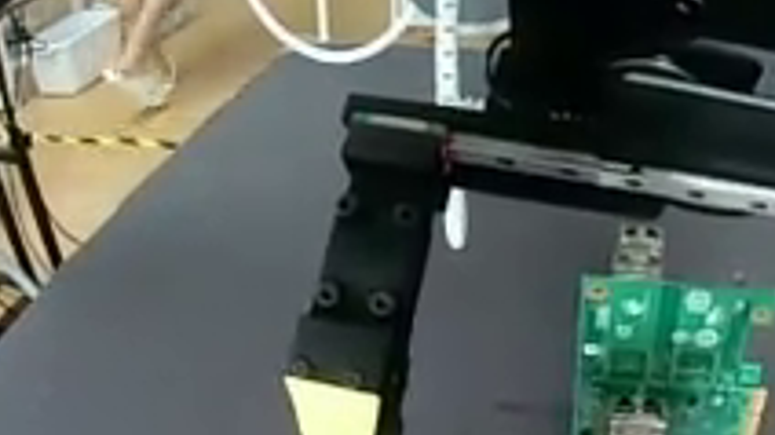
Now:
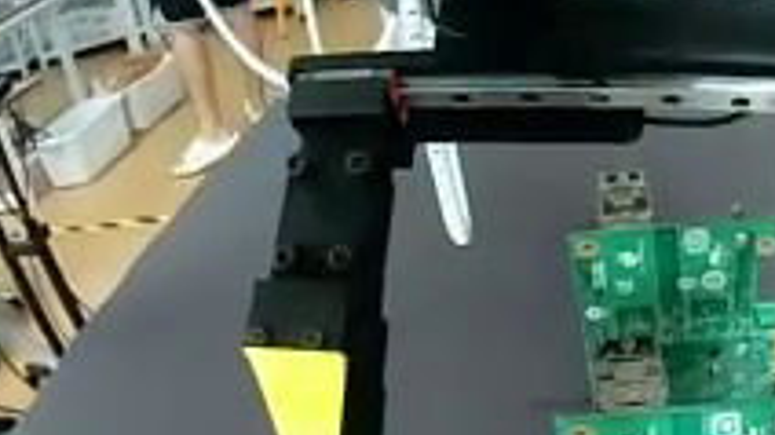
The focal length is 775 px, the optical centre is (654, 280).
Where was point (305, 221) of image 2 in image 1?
[348, 261]
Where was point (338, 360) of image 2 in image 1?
[372, 401]
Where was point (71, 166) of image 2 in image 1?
[59, 75]
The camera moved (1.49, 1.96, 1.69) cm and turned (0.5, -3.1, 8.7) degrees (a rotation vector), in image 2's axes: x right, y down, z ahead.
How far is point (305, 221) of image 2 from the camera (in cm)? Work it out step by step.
In image 1: (348, 261)
Lens distortion: too large to triangulate
Estimated depth ~ 14.1 cm
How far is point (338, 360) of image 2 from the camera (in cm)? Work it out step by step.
In image 1: (372, 401)
Lens distortion: too large to triangulate
Estimated depth ~ 12.8 cm
